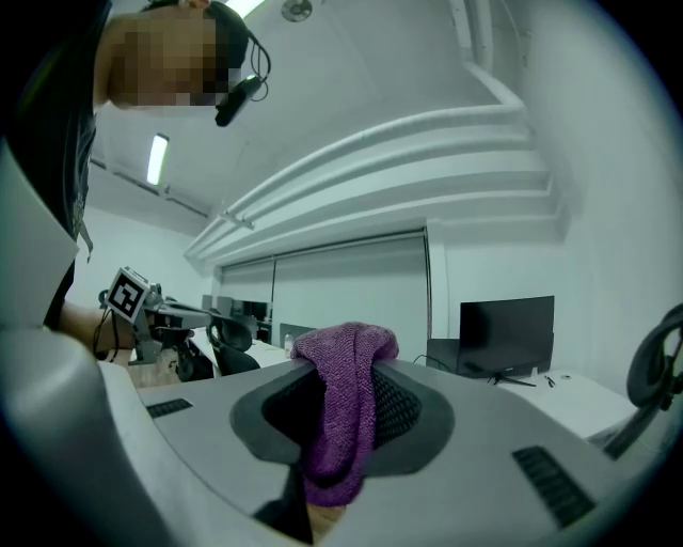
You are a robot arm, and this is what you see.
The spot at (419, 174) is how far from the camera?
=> It's about 97.0 centimeters away.
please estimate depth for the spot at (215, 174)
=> The spot at (215, 174) sits about 221.5 centimeters away.
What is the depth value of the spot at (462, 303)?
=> Somewhere near 64.1 centimeters.
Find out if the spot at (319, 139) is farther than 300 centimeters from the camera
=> no
